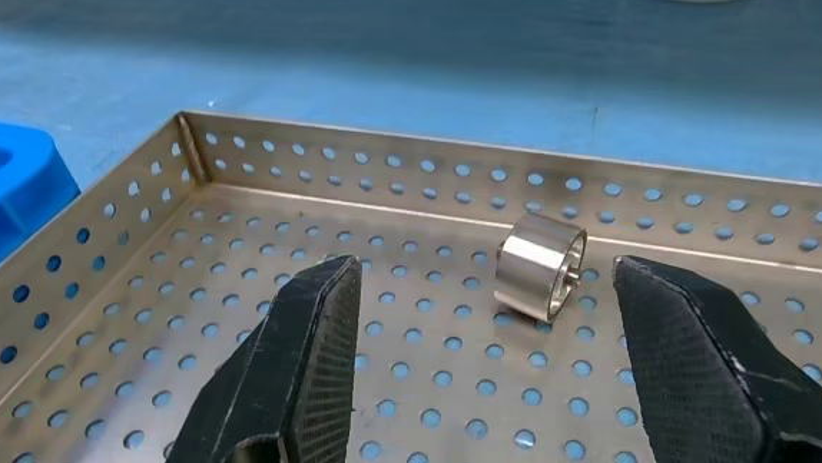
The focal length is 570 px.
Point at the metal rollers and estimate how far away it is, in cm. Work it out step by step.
Location: (540, 267)
Edge pixels: (519, 310), (557, 222)
Size in the image = √((557 − 519)² + (310 − 222)²) = 96 px
Real size ≈ 3.3 cm
Depth = focal length × real size / size in the image = 570 × 3.3 / 96 = 19.6 cm
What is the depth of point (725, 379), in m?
0.066
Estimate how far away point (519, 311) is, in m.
0.213
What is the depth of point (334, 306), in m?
0.082
